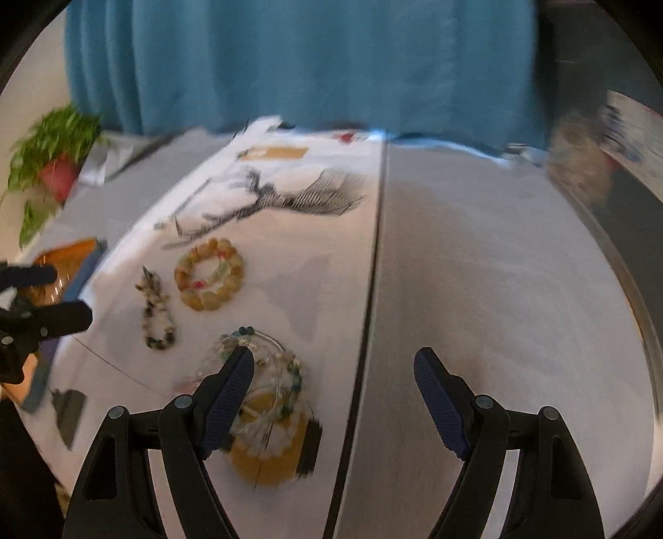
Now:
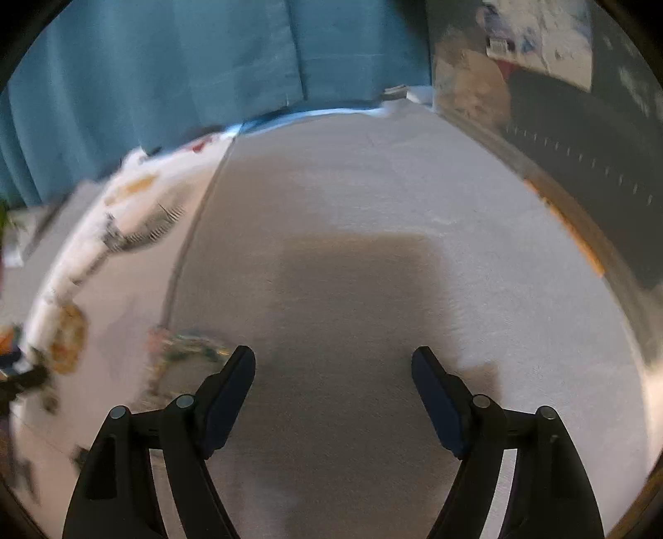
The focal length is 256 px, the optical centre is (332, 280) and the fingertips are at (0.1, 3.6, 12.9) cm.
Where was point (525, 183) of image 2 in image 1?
[605, 258]
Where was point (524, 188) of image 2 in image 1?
[603, 262]
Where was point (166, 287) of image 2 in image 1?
[368, 258]
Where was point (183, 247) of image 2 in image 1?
[375, 227]
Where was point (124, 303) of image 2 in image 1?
[301, 257]
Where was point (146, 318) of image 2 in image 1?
[345, 280]
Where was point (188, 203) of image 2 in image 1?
[364, 188]
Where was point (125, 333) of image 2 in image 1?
[313, 287]
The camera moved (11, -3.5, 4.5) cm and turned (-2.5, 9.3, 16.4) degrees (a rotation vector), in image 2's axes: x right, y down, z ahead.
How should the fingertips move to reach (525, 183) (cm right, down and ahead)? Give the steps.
Match in image 1: (605, 258)
Lens distortion: too large to triangulate
Depth by eye ~ 20.3 cm
Right of the camera ~ 20.9 cm
Down from the camera ~ -10.5 cm
From the fingertips = (right, down, depth) - fingertips = (20.9, -10.5, 20.3) - (0.1, 3.6, 12.9) = (20.8, -14.1, 7.4) cm
Between the fingers? no
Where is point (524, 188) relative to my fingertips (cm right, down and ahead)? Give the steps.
Match in image 1: (603, 262)
Lens distortion: too large to triangulate
Depth by eye ~ 19.8 cm
Right of the camera ~ 20.0 cm
Down from the camera ~ -9.6 cm
From the fingertips = (right, down, depth) - fingertips = (20.0, -9.6, 19.8) - (0.1, 3.6, 12.9) = (19.9, -13.2, 6.9) cm
Between the fingers? no
